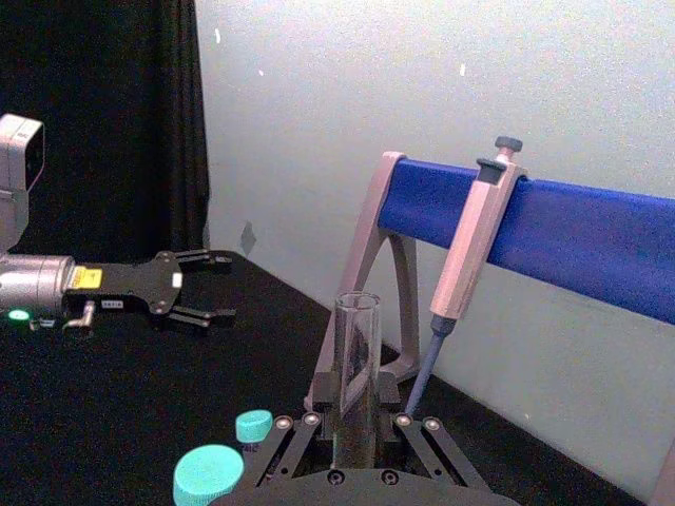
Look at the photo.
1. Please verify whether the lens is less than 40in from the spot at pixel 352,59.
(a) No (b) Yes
(b)
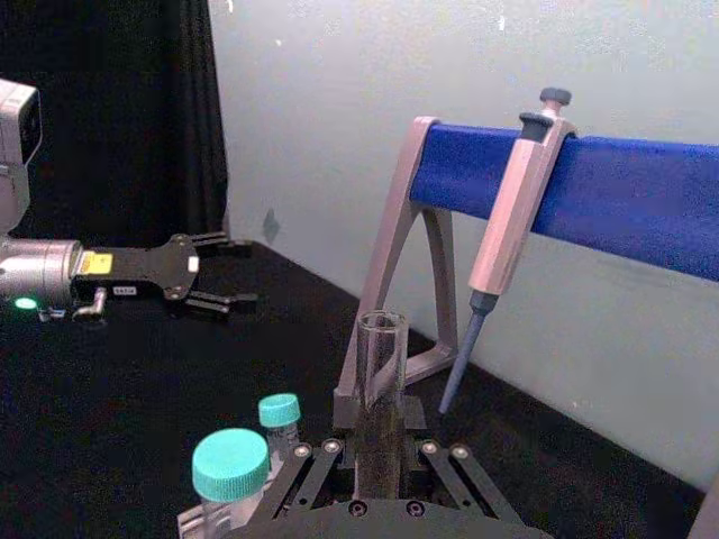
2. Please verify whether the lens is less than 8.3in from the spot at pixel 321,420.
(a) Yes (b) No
(b)
